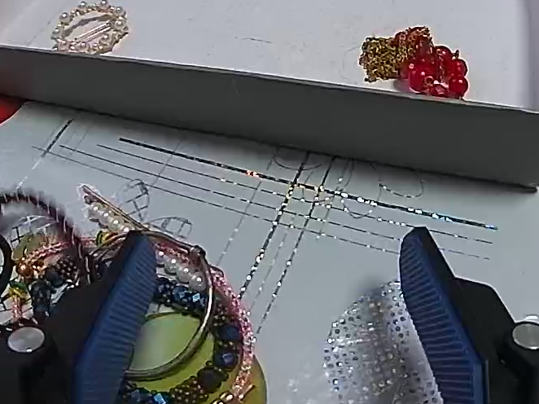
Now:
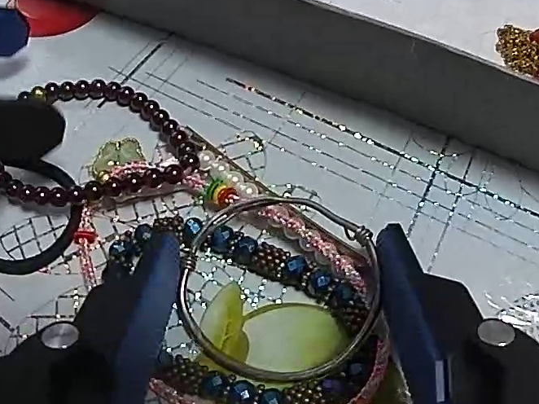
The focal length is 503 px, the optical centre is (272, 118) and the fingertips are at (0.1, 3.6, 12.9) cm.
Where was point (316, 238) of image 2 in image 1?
[182, 257]
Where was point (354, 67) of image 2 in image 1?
[223, 110]
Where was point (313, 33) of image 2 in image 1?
[187, 90]
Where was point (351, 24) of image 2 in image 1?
[214, 78]
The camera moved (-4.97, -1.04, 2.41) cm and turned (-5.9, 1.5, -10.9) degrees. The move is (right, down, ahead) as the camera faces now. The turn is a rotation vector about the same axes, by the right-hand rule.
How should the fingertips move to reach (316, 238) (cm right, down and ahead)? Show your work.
In image 1: (182, 257)
Lens distortion: small
Without the rotation = (182, 257) rotated by (5.9, -1.5, 10.9) degrees = (151, 183)
Parallax in x = 151 − 316 = -165 px
Pixels from centre = 151 − 272 = -121 px
Depth = (focal length × move right − pixels from centre × move ahead) / parallax = (503 × (-4.97) − (-121) × 2.41) / (-165) = (-2499.91 − (-291.61)) / (-165) = -2208.3 / (-165) = 13.4 cm
Right of the camera = (x − centre x) × depth / focal length = (316 − 272) × 13.4 / 503 = 1.2 cm
Down from the camera = (y − centre y) × depth / focal length = (238 − 118) × 13.4 / 503 = 3.2 cm
Offset = (right, down, depth) − fingertips = (1.2, 3.2, 13.4) − (0.1, 3.6, 12.9) = (1.1, -0.4, 0.5) cm
Between the fingers? maybe
